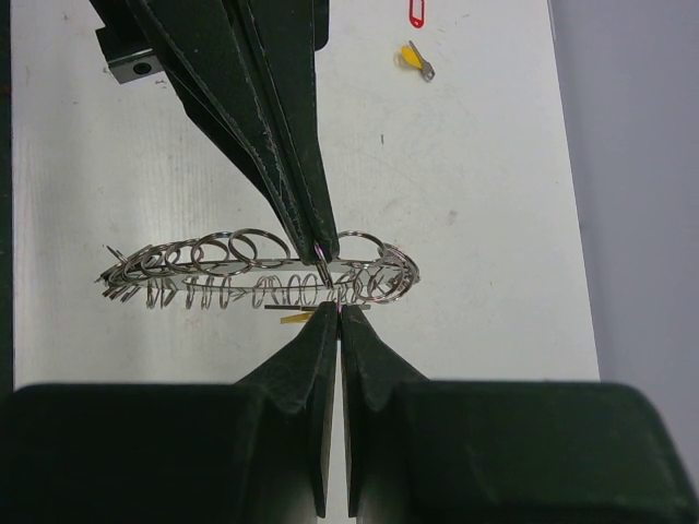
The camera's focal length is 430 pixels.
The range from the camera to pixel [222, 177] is 15.6 inches.
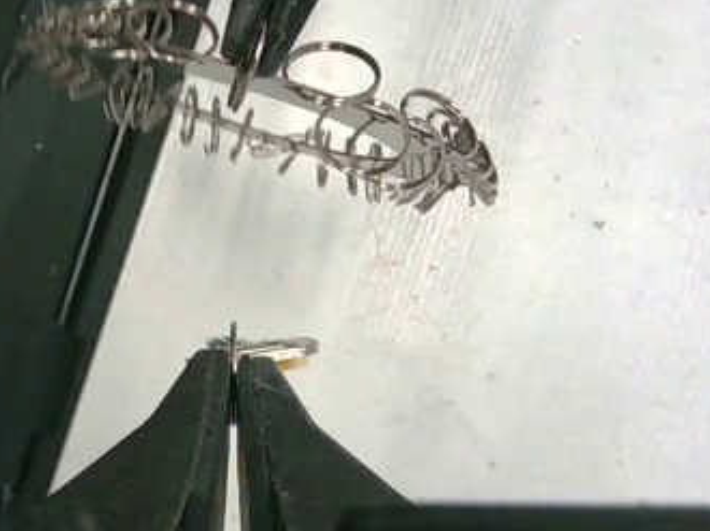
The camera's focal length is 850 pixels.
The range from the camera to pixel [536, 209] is 17.3 inches.
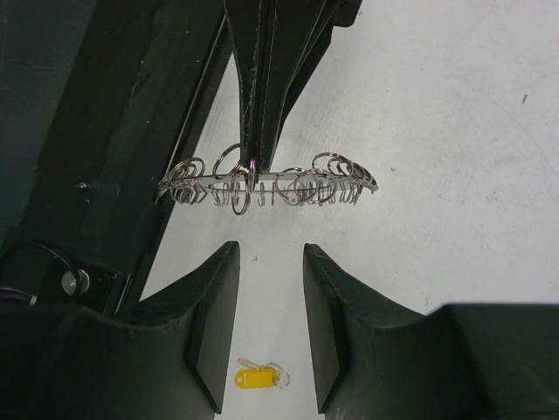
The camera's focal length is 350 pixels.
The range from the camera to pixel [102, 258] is 15.1 inches.
